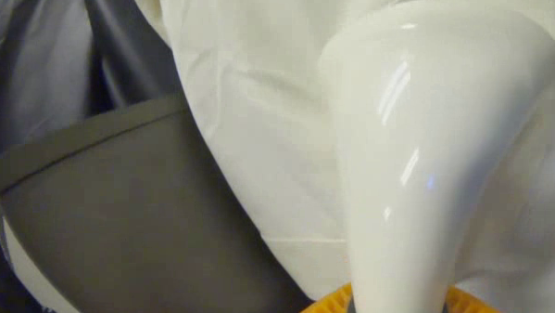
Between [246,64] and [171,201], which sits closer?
[246,64]

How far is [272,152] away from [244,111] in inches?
1.45

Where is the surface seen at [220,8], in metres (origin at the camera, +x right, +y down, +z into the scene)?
(-0.051, -0.116, 0.193)

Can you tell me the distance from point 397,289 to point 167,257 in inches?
6.90

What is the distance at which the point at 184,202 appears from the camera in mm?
238

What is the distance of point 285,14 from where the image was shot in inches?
6.65

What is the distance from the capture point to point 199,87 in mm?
226

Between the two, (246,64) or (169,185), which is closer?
(246,64)

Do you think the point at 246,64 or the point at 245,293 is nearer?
the point at 246,64

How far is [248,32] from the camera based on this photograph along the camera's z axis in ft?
0.61

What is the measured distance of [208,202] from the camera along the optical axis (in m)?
0.25

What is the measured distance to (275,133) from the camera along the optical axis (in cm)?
19.5

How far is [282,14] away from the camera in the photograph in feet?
0.56

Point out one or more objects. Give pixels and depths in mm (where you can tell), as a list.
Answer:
- shirt [283,21]: 171 mm
- garment steamer [423,171]
- flat dark grey board [145,235]

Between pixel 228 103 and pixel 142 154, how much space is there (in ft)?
0.29

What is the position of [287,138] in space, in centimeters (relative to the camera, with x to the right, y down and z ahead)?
(0.6, -1.2, 19.1)

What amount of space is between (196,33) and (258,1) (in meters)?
0.06

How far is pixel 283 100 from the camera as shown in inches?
7.37
